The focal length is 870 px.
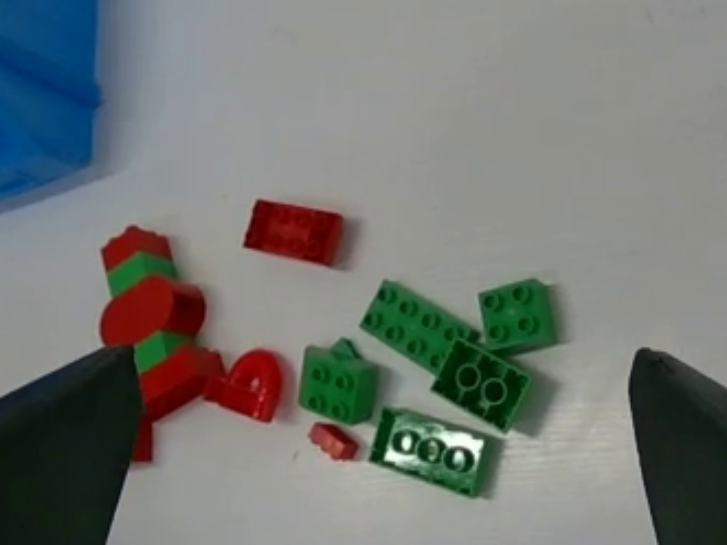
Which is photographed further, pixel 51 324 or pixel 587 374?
pixel 51 324

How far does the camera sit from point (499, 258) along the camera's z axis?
463mm

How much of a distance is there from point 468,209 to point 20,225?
378 millimetres

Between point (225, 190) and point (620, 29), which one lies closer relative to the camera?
point (620, 29)

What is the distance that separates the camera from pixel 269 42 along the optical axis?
1.915 ft

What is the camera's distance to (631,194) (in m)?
0.432

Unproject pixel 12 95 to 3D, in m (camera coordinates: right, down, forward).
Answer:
(-0.234, -0.118, 0.585)

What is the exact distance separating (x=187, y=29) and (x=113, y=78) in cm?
7.4

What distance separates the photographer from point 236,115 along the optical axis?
58.5 cm

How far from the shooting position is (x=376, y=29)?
539mm

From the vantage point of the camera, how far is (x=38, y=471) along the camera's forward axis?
114 millimetres

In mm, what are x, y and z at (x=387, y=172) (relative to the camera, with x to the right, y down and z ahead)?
(15, -59, 512)

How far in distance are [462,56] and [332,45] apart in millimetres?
96

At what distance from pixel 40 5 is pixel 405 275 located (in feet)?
1.139

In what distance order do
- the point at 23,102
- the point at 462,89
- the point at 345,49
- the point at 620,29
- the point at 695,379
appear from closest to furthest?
the point at 695,379
the point at 620,29
the point at 462,89
the point at 345,49
the point at 23,102

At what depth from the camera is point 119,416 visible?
0.144 meters

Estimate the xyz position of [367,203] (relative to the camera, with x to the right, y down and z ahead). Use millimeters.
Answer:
(3, -41, 515)

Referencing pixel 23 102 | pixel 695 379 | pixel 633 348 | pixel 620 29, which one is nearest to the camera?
pixel 695 379

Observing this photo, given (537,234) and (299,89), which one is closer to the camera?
(537,234)

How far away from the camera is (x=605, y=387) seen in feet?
1.375

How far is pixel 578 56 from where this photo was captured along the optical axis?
0.463 metres

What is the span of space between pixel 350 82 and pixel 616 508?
0.297 metres

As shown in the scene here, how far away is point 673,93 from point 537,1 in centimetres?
10.1
